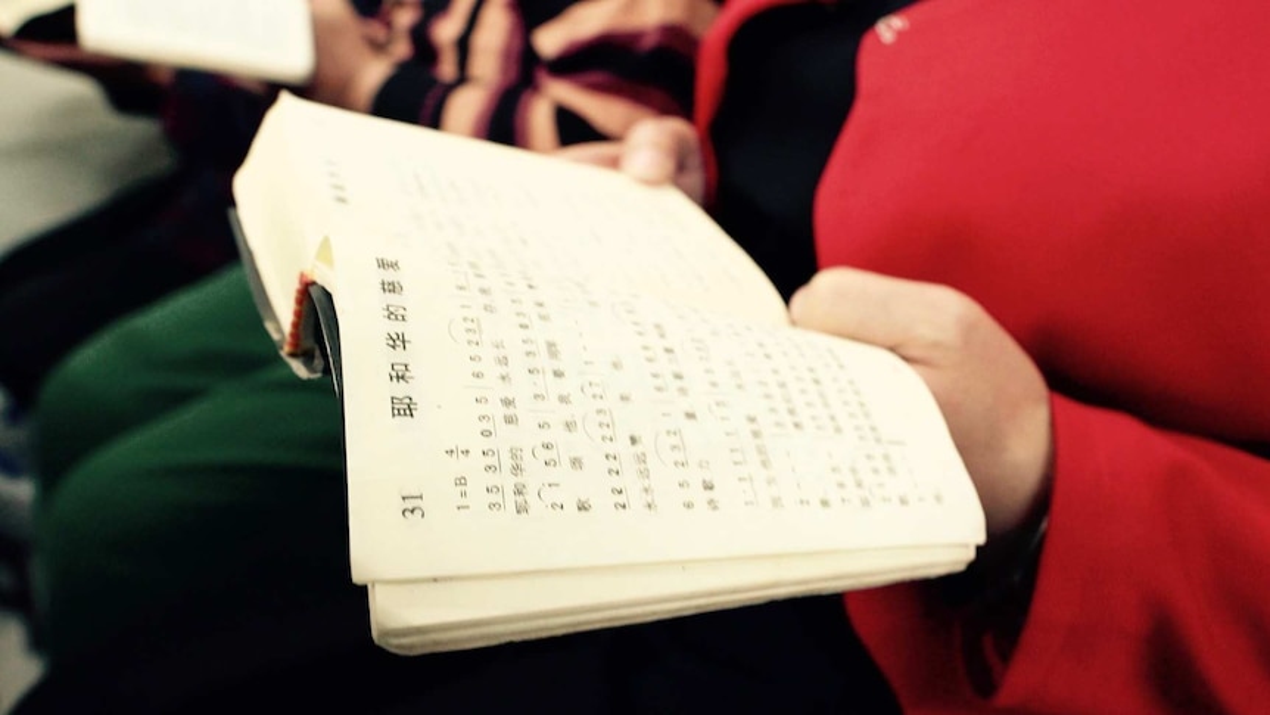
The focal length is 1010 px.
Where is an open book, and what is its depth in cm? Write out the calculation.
Position in the image: (576, 394)
Opposite edges: (240, 223), (953, 571)
Size in the image = sqrt((953 - 240)^2 + (571 - 223)^2) = 793 px
Physical size ≈ 21.0 cm
Depth = focal length * physical size / size in the image = 1010 * 21.0 / 793 = 26.7 cm
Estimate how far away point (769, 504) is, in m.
0.261
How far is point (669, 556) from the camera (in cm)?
24.1
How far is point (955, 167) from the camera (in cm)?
35.2
